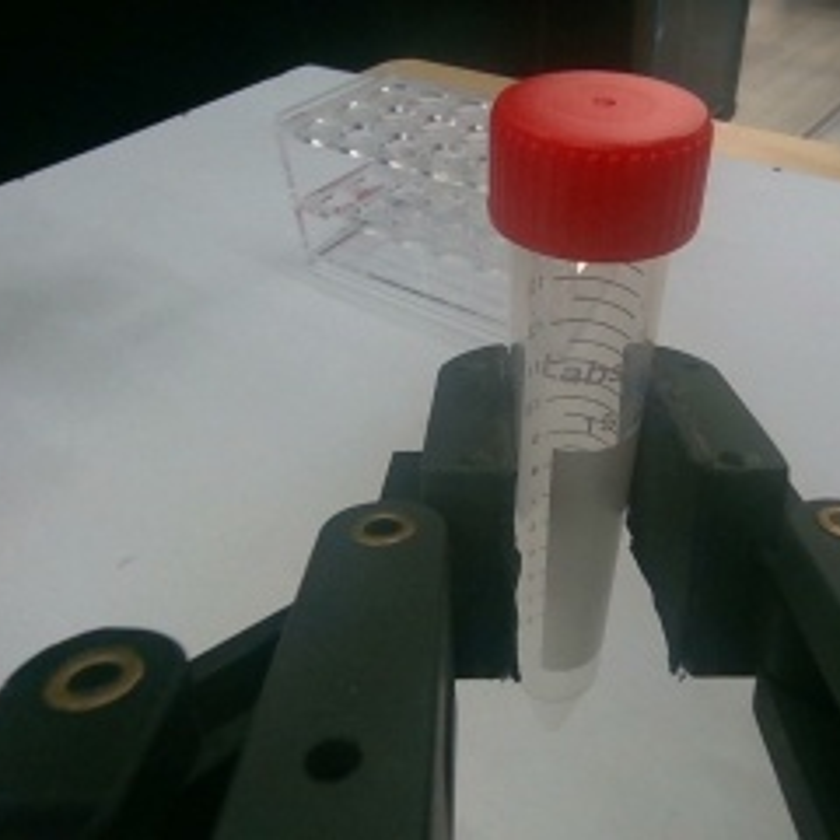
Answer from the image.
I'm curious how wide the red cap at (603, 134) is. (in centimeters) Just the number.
1.9

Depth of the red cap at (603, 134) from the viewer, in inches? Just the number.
2.5

